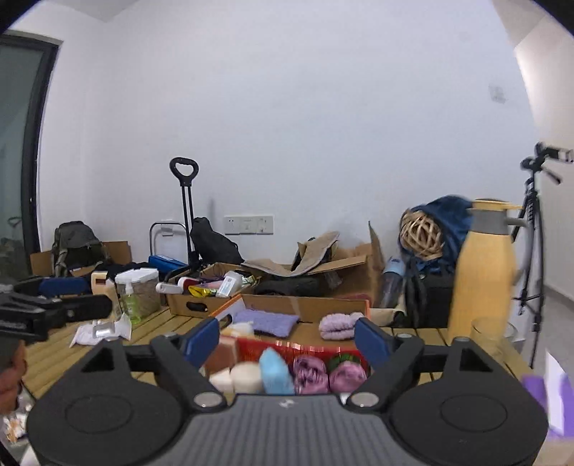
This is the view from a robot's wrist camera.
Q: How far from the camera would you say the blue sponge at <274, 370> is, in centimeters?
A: 35.0 cm
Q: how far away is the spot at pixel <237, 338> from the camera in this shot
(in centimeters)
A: 44.1 cm
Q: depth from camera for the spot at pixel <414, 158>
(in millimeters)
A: 992 mm
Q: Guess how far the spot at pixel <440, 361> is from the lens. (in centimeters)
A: 8.0 cm
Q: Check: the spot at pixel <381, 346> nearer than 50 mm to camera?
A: No
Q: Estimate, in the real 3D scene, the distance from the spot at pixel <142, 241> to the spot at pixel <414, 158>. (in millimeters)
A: 1521 mm
